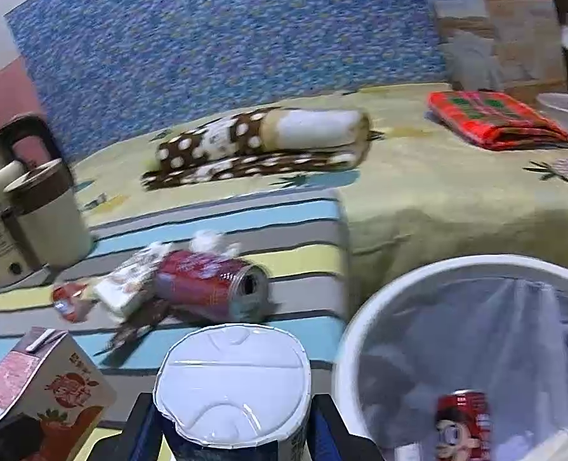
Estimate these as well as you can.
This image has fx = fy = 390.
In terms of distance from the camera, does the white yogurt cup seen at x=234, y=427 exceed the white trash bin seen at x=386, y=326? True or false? false
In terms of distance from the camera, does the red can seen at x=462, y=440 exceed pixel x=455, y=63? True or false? false
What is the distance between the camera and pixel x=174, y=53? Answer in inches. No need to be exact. 54 inches
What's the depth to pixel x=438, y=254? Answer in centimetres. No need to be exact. 57 centimetres
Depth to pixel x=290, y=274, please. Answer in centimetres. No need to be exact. 34 centimetres
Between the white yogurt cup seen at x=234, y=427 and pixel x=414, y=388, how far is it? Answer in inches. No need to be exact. 10 inches
